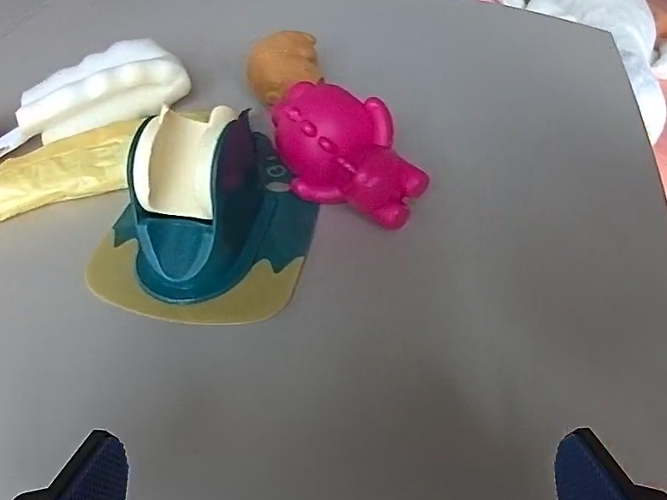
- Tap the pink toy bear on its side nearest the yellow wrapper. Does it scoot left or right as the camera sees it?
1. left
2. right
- 2. right
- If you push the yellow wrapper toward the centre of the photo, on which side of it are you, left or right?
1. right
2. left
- 2. left
